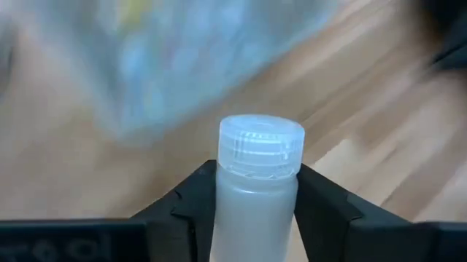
**Under 10 millimetres from my fingertips to the pill bottle located at (259,183)? Answer yes or no.**
No.

